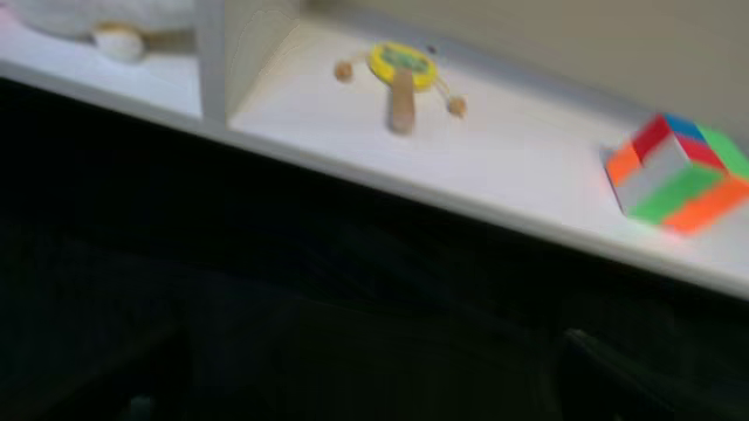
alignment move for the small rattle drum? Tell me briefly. 0.017 m to the right and 0.035 m up, roughly.
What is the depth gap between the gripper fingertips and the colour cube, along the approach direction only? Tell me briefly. Still 0.132 m.
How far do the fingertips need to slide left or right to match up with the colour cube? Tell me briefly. Maybe 0.171 m to the right.
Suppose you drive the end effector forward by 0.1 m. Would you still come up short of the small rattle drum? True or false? true
